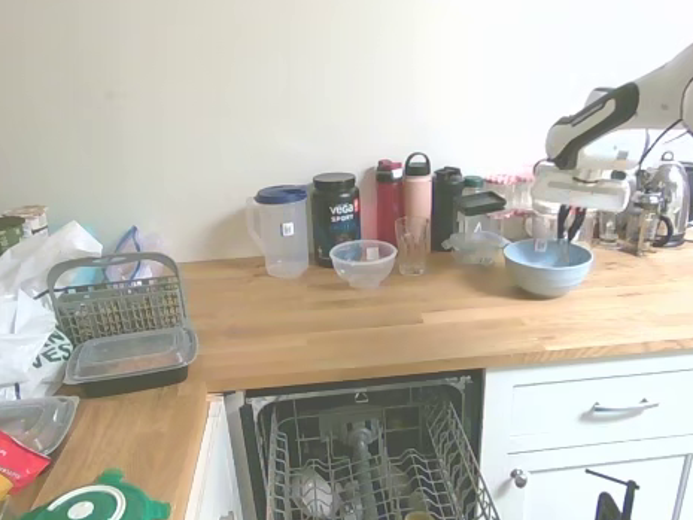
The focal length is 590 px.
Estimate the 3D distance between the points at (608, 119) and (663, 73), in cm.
10.1
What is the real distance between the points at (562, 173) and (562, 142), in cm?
18.1
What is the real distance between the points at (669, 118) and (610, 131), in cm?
10.0
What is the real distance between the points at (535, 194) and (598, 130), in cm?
30.3
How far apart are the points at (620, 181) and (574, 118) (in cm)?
24.0
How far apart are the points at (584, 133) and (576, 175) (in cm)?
21.6
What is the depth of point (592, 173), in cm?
119.5
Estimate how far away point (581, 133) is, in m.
1.020
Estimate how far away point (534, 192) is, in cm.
127.5
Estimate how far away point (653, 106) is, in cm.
88.8
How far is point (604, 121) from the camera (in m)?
0.962
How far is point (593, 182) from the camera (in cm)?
122.3
